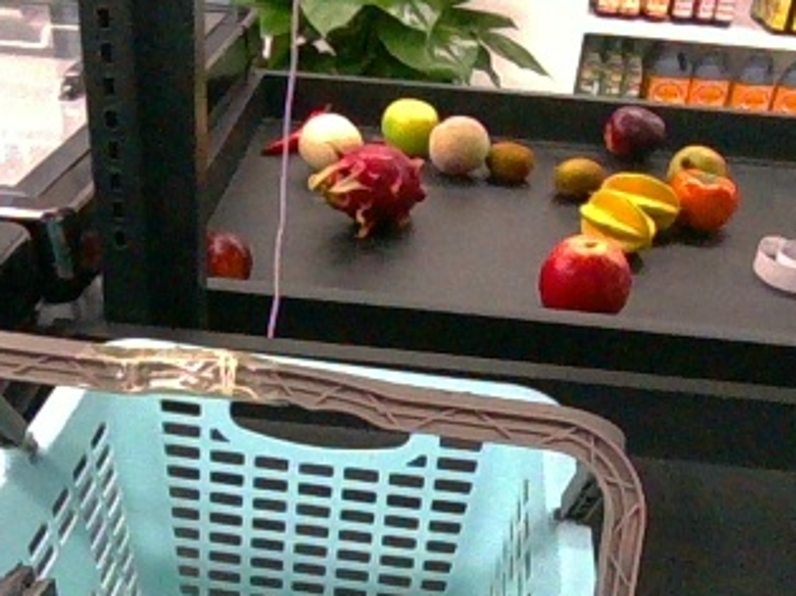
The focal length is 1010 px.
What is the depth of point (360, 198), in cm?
121.0
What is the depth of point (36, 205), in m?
0.875
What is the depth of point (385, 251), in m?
1.237
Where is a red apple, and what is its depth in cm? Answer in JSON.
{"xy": [584, 276], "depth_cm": 107.7}
